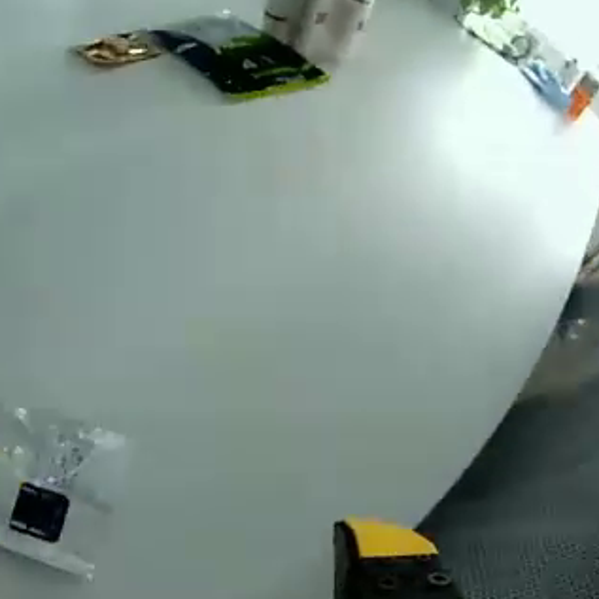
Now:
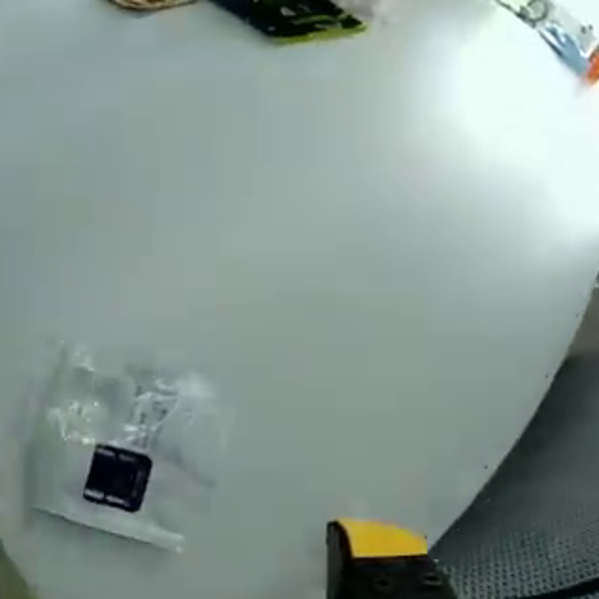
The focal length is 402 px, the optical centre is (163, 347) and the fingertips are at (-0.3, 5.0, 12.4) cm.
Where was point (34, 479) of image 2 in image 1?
out of view
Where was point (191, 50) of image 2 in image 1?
[152, 106]
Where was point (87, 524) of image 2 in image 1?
[13, 550]
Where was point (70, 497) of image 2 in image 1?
out of view
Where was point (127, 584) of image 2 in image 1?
out of view
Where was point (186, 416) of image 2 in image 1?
[98, 462]
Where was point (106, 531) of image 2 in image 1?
[29, 558]
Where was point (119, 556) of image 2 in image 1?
[43, 580]
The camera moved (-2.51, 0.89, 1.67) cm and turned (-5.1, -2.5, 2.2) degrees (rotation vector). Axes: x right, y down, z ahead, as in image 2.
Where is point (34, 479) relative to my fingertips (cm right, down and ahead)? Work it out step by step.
Match in image 1: out of view, so can't triangulate
Depth by eye ~ 14.3 cm
Right of the camera ~ -4.9 cm
Down from the camera ~ 5.0 cm
Offset = (right, down, depth) - fingertips = (-4.9, 5.0, 14.3) - (-0.3, 5.0, 12.4) = (-4.6, 0.0, 1.9) cm
Between the fingers? no
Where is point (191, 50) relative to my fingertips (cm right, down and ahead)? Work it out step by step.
Match in image 1: (152, 106)
Lens distortion: too large to triangulate
Depth by eye ~ 21.4 cm
Right of the camera ~ 1.9 cm
Down from the camera ~ -19.9 cm
Offset = (right, down, depth) - fingertips = (1.9, -19.9, 21.4) - (-0.3, 5.0, 12.4) = (2.2, -24.9, 9.0) cm
Between the fingers? no
